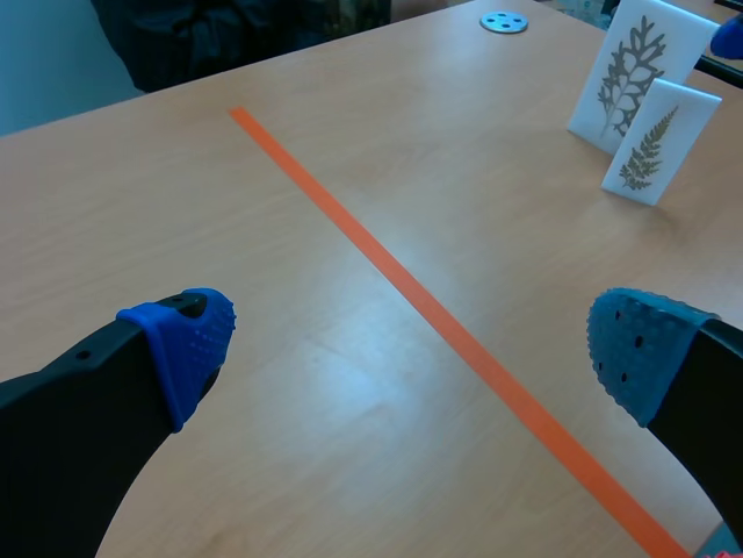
> Sanity check: how long is the smaller card near (662, 140) really (centimeters)? Digits only.
11.3
> open gripper how much for the smaller card near (662, 140) (centimeters)? Digits only.
5.7
> Which sits further from the lens, the taller card near (633, 70) or the small blue-grey disc?
small blue-grey disc
> What's the as-the-crow-flies distance from the smaller card near (662, 140) to the small blue-grey disc near (502, 21) (centimeters)? Digits only.
43.1
